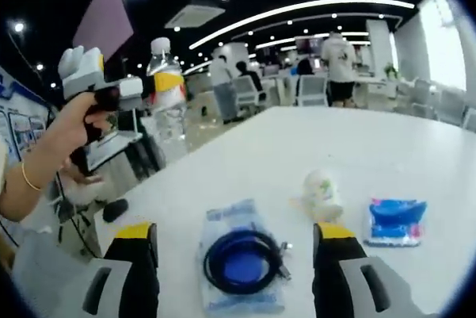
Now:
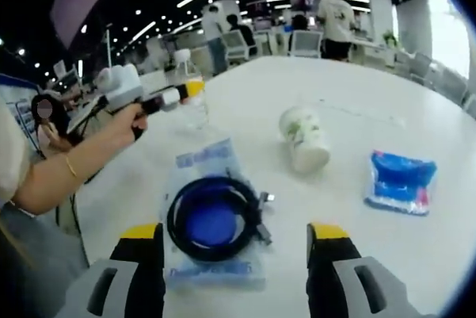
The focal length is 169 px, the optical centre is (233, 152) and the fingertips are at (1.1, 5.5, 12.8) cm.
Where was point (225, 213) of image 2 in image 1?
[252, 259]
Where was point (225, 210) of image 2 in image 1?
[252, 256]
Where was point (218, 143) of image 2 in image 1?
[243, 201]
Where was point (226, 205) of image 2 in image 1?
[253, 252]
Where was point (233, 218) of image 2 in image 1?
[259, 262]
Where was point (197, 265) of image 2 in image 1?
[230, 298]
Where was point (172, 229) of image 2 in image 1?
[208, 271]
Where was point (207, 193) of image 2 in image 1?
[237, 243]
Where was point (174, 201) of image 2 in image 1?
[209, 249]
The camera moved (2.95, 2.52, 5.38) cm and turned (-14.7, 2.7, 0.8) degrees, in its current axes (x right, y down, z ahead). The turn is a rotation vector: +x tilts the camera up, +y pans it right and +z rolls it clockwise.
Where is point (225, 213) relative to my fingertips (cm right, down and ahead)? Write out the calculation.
Match in image 1: (252, 259)
Lens distortion: too large to triangulate
Depth by eye ≈ 18.9 cm
Right of the camera ≈ -1.0 cm
Down from the camera ≈ 7.2 cm
Offset = (right, down, depth) - fingertips = (-1.0, 7.2, 18.9) - (1.1, 5.5, 12.8) = (-2.1, 1.7, 6.1) cm
Would closing now pinch that exact spot? no
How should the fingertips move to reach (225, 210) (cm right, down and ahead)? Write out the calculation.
Match in image 1: (252, 256)
Lens distortion: too large to triangulate
Depth by eye ≈ 19.2 cm
Right of the camera ≈ -1.0 cm
Down from the camera ≈ 6.9 cm
Offset = (right, down, depth) - fingertips = (-1.0, 6.9, 19.2) - (1.1, 5.5, 12.8) = (-2.1, 1.4, 6.4) cm
Would closing now pinch that exact spot? no
